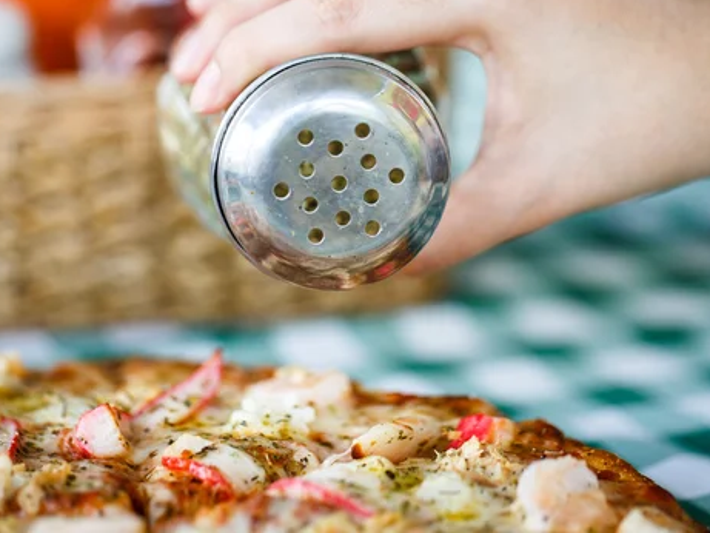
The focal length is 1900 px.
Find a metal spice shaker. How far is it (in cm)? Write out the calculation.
Location: (316, 165)
Edge pixels: (168, 162), (448, 171)
Size in the image = √((448 - 168)² + (171 - 162)²) = 280 px
Physical size ≈ 8.2 cm
Depth = focal length × physical size / size in the image = 1900 × 8.2 / 280 = 55.6 cm
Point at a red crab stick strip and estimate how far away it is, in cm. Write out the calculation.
Location: (318, 495)
Edge pixels: (271, 484), (375, 512)
Size in the image = √((375 - 271)² + (512 - 484)²) = 108 px
Physical size ≈ 3.0 cm
Depth = focal length × physical size / size in the image = 1900 × 3.0 / 108 = 52.8 cm
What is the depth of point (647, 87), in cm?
62.9
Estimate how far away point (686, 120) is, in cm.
63.7
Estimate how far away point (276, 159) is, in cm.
55.0
